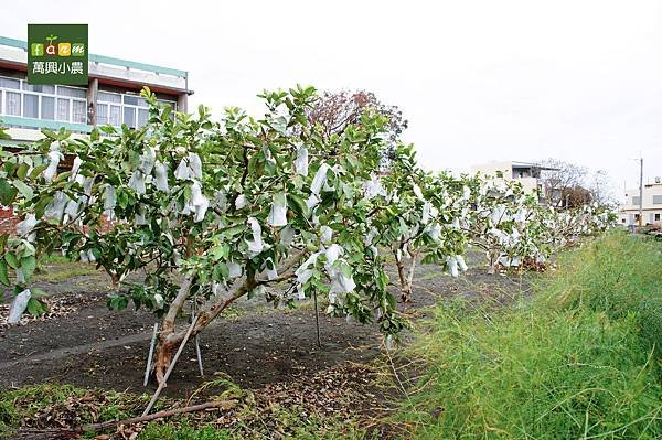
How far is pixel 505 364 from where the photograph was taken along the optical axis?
219 cm

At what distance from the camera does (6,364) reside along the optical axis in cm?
342

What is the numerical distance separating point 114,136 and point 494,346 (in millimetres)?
1935

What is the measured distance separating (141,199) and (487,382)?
1.75 metres

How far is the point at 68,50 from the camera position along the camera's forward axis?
11961 millimetres

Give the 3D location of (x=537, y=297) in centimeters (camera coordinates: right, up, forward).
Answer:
(169, -63, 465)

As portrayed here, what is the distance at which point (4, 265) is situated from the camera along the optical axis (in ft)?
6.57

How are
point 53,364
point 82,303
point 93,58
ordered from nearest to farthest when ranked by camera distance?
1. point 53,364
2. point 82,303
3. point 93,58

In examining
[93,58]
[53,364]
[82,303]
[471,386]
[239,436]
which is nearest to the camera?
[471,386]

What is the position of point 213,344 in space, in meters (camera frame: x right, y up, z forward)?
(-0.80, -0.85, 3.87)

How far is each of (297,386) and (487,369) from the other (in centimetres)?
123

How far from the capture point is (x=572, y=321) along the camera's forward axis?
3086 millimetres

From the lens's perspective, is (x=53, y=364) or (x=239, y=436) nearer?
(x=239, y=436)

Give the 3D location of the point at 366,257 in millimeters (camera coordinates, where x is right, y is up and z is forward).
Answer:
(184, -193, 2932)

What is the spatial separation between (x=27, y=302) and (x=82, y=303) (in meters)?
3.42

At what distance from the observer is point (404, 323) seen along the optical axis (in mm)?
3295

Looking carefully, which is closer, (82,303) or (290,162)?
(290,162)

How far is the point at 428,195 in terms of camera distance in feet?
10.4

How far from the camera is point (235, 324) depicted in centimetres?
451

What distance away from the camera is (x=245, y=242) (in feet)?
7.77

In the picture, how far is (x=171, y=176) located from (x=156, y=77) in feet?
59.9

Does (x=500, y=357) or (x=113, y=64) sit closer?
(x=500, y=357)

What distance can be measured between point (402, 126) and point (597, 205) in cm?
756
